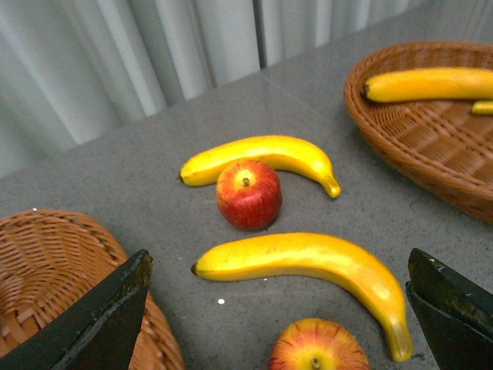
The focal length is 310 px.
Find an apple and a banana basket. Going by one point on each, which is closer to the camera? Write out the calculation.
Apple: at (312, 343), depth ≈ 19.6 cm
Banana basket: at (434, 140), depth ≈ 38.1 cm
Compare the depths: 19.6 < 38.1
Answer: apple
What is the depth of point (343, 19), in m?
0.651
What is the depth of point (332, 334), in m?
0.197
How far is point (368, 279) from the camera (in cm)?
24.9
